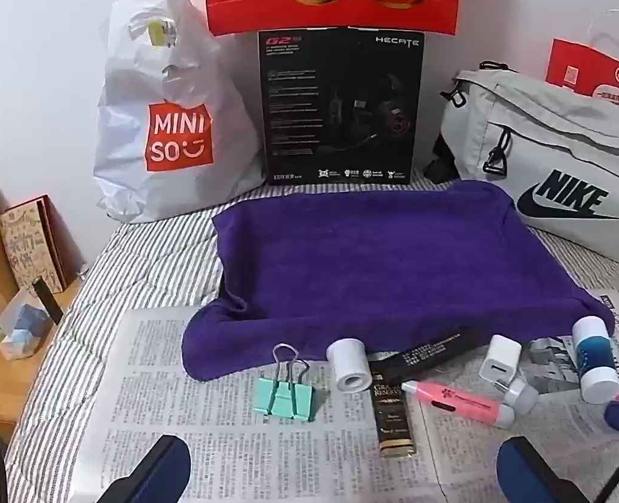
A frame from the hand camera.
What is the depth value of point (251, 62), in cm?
It's 48 cm away.
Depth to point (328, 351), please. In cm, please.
The depth is 27 cm.
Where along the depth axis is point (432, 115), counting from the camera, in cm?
Looks like 56 cm.
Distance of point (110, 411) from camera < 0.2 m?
no
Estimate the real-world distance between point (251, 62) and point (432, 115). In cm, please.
Straight line: 29 cm.
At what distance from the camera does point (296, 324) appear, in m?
Estimated at 0.27 m.
